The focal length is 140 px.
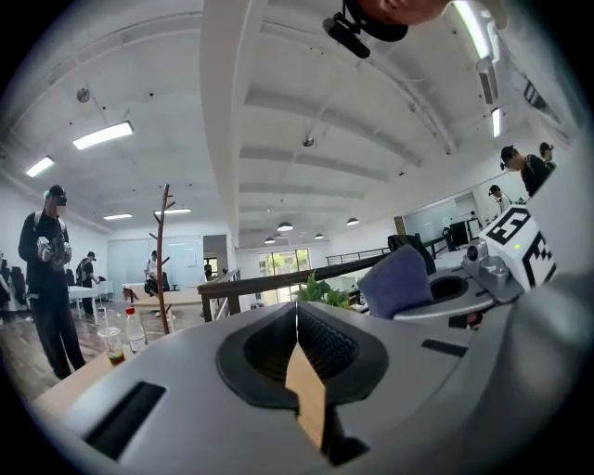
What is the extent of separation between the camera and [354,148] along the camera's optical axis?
10.485 feet

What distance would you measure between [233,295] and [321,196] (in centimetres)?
499.2

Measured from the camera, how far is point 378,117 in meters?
2.178

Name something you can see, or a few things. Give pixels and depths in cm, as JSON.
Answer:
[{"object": "cloth", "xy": [400, 278], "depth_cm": 11.8}]

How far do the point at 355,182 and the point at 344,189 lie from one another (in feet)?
1.805

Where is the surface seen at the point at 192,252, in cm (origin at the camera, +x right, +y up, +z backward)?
(-381.1, -65.5, -444.9)

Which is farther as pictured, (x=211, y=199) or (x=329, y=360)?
(x=211, y=199)

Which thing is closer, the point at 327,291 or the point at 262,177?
the point at 327,291

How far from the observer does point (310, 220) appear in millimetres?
6509

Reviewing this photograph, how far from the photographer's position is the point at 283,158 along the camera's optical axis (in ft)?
10.800

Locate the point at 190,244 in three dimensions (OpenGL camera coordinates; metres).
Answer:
(-3.915, -0.351, -4.479)

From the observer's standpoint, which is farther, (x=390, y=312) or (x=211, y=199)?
(x=211, y=199)

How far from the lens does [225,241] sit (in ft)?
16.785

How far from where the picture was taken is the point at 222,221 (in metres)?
5.058

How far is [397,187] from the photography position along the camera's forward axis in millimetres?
4902

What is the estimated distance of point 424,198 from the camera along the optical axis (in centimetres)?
424.6

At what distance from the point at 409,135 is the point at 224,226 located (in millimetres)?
6591

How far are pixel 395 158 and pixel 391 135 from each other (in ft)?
3.684
